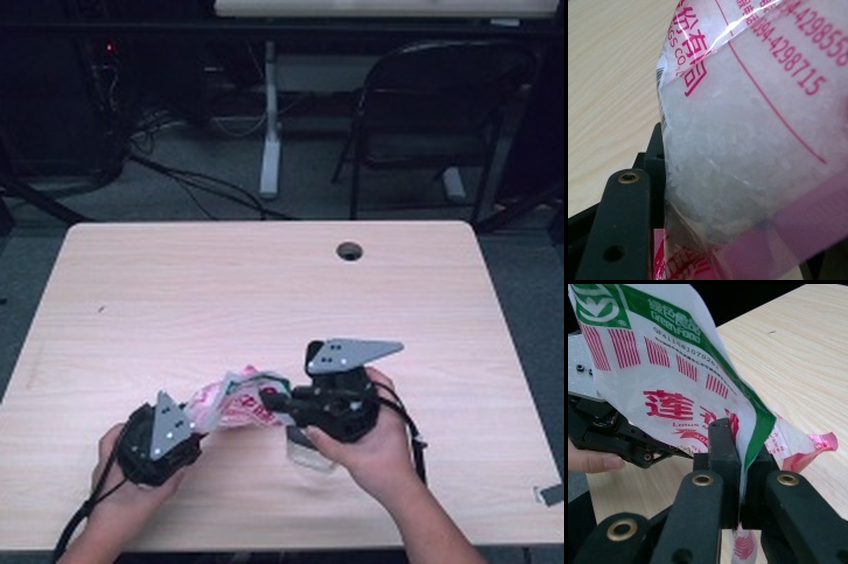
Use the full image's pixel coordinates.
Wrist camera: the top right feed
Query: Camera-to-bag near (751, 134) range? Roughly is fine. Reply in plain English.
Result: In camera coordinates, the bag near (751, 134) has a depth of 6 centimetres.
Query: Who's closer to the camera, the spot at (579, 186) or the spot at (618, 251)? Reply in plain English.
Result: Of the spot at (579, 186) and the spot at (618, 251), the lower depth value goes to the spot at (618, 251).
Query: I'm wondering how far the spot at (750, 225) is from the bag near (751, 134). Roughly is fine. Reply in plain English.
Result: Between the bag near (751, 134) and the spot at (750, 225), the distance is 2 centimetres.
